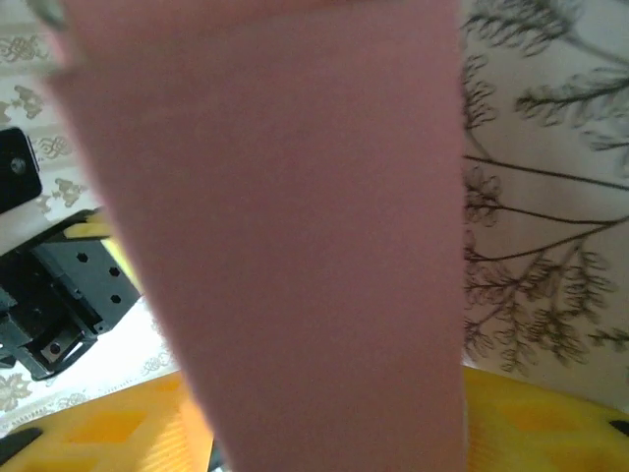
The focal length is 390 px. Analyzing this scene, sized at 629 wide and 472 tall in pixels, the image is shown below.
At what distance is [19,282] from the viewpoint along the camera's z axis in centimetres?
19.8

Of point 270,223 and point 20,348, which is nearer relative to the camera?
point 270,223

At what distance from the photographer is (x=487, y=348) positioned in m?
0.086

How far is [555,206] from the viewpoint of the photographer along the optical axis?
0.062 metres

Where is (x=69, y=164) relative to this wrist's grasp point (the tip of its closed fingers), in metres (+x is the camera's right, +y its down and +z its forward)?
(-0.400, -0.150, 0.518)

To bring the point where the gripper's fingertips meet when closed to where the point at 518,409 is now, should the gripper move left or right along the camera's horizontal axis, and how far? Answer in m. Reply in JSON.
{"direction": "right", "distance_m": 0.036}

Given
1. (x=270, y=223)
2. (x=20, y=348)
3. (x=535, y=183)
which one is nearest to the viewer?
(x=270, y=223)

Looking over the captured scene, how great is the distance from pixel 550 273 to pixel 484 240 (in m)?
0.014

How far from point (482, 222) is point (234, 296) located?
0.176 feet

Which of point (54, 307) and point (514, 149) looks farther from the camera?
point (54, 307)

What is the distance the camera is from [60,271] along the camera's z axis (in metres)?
0.208

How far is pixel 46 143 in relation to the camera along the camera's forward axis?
1.939ft

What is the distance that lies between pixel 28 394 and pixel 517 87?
0.817 m

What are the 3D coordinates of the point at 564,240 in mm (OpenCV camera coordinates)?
(41, 1, 63)

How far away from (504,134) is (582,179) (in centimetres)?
1.4

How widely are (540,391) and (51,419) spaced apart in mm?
90

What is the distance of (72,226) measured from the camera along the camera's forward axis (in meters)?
0.222

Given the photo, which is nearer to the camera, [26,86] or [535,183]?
[535,183]

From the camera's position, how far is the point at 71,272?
20.3cm

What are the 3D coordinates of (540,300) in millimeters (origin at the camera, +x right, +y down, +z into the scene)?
(41, 12, 71)

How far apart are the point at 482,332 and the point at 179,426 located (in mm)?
66

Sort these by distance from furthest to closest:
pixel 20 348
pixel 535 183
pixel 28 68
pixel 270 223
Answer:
pixel 28 68, pixel 20 348, pixel 535 183, pixel 270 223

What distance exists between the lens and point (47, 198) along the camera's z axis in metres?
0.604

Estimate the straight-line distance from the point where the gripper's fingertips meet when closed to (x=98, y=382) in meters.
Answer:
0.749

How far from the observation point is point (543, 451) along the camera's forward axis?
5.8 centimetres

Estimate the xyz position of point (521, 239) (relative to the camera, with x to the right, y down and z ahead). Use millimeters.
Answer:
(37, 1, 70)

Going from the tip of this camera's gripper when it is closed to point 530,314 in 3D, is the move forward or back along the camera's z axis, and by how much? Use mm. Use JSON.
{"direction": "back", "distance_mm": 20}
